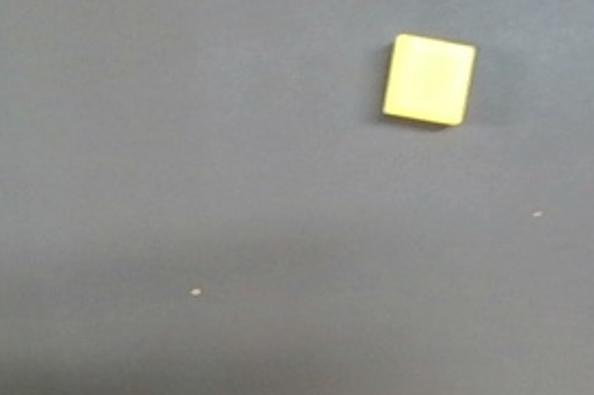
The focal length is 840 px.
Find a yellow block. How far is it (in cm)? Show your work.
Location: (430, 70)
Endpoints: (422, 119), (436, 40)
Size in the image = √((436 − 422)² + (119 − 40)²) = 80 px
Physical size ≈ 4.9 cm
Distance = focal length × physical size ÷ size in the image = 840 × 4.9 ÷ 80 = 51.5 cm
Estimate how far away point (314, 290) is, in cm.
59.2
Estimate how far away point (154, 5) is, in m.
0.556
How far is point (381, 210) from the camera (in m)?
0.584
